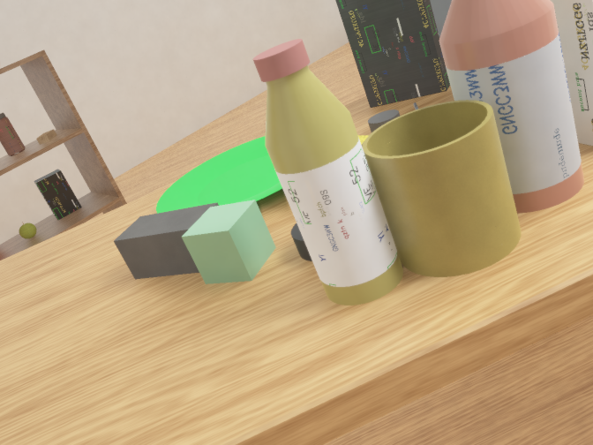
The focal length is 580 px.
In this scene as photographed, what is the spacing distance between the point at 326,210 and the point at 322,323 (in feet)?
0.247

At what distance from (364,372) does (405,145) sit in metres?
0.164

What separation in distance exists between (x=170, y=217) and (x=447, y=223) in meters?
0.263

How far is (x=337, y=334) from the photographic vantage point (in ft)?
1.156

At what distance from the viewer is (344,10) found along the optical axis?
0.679 m

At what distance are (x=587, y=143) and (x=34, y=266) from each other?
1.913ft

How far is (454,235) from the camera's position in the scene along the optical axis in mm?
348

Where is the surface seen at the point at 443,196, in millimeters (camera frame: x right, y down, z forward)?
(84, -15, 337)

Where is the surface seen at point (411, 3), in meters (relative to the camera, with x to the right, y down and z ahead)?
(0.127, -0.241, 0.645)

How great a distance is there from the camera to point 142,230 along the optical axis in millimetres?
510

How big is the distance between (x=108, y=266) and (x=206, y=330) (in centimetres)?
22.1

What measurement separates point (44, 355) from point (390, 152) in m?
0.319

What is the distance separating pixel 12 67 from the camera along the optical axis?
6.065ft

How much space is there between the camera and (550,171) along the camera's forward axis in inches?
14.98

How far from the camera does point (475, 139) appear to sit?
1.077 ft

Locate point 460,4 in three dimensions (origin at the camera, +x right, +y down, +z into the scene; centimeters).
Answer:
(10.0, -13.3, 35.9)

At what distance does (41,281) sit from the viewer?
0.618 m

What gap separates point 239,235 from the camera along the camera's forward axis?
17.39 inches
